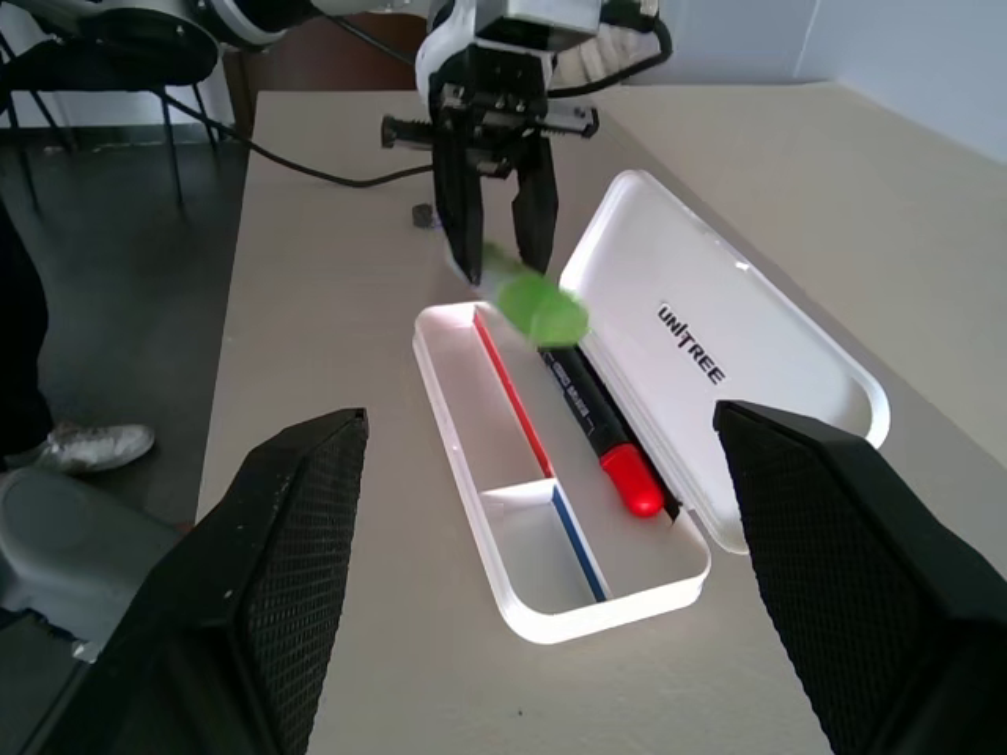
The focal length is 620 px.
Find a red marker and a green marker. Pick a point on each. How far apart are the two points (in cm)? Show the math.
Red marker: pixel (623, 463), depth ≈ 28.3 cm
Green marker: pixel (551, 318), depth ≈ 27.1 cm
Gap across the image ≈ 7.3 cm
Depth gap = 28.3 - 27.1 = 1.2 cm
Straight-line distance = √(gap across the image² + depth gap²) = √(7.3² + 1.2²) = 7.4 cm
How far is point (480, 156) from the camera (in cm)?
30.3
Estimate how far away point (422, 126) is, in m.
0.295
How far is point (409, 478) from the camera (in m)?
0.291
